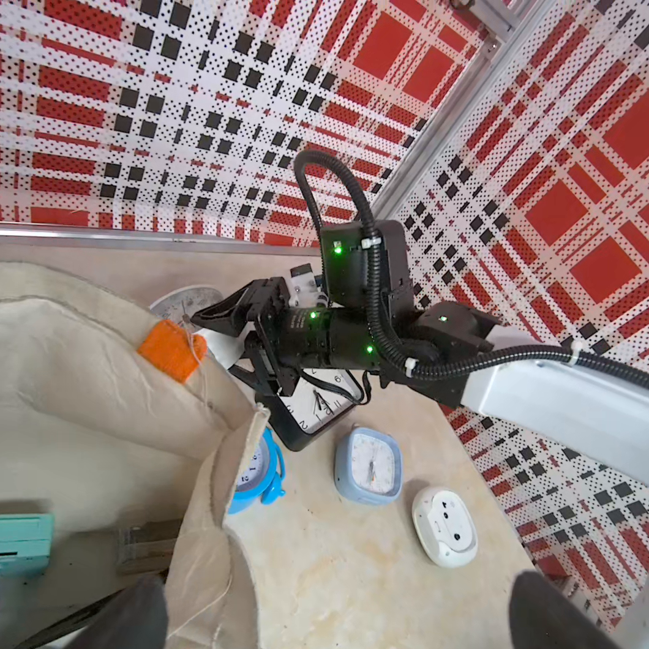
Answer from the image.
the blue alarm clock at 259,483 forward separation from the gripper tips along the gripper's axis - 0.297 metres.
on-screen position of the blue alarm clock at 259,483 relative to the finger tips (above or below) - Above.
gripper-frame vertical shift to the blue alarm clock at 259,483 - 0.236 metres down.
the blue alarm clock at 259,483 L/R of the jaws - Left.
